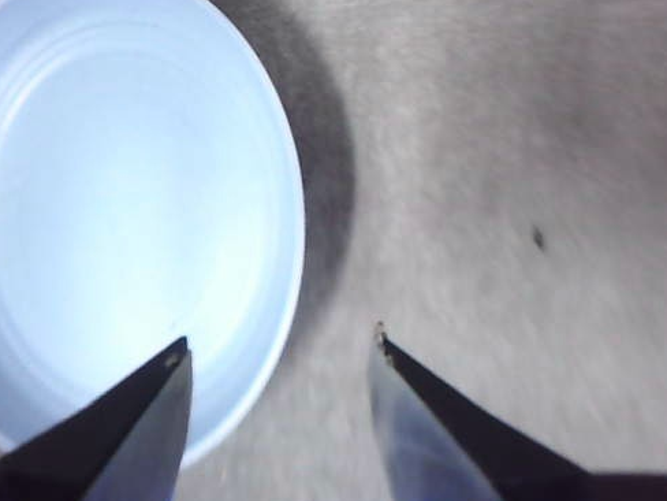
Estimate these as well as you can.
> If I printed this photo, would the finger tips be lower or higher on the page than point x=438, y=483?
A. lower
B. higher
B
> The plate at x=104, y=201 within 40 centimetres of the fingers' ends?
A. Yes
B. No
A
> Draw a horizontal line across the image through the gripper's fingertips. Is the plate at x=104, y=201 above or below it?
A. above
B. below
A
